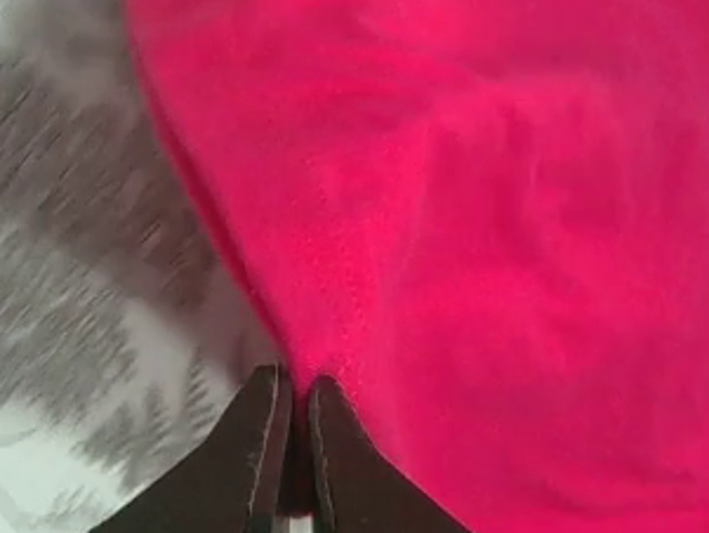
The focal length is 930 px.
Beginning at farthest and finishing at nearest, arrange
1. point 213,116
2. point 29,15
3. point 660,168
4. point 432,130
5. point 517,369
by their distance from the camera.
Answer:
point 660,168 → point 517,369 → point 432,130 → point 29,15 → point 213,116

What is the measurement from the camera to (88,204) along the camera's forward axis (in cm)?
29.2

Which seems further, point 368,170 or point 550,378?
point 550,378

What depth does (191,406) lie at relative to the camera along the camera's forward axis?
0.318m

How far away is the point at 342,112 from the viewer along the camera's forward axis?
0.286m

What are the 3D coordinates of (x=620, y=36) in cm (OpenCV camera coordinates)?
(11.1, -9.6, 39.4)

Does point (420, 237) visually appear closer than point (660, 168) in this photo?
Yes

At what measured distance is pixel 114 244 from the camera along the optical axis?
0.298 metres

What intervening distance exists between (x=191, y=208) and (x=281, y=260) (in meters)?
0.075

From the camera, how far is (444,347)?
33.8 centimetres

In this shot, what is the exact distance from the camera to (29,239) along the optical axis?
0.924 ft

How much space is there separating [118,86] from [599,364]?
0.725ft

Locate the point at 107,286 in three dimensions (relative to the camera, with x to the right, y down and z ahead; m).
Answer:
(-0.081, 0.006, 0.298)

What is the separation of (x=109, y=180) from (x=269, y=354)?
86 mm

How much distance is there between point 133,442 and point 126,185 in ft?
0.281

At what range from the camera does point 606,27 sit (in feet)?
1.275

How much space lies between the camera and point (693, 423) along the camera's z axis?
0.442m

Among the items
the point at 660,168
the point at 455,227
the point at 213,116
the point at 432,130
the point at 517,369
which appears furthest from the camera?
the point at 660,168

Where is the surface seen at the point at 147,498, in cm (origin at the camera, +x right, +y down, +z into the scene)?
(-2.0, 2.3, 9.0)

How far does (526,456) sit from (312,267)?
0.521 ft

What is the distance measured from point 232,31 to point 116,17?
45 mm

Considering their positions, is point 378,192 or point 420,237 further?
point 420,237

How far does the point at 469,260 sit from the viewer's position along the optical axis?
1.129ft
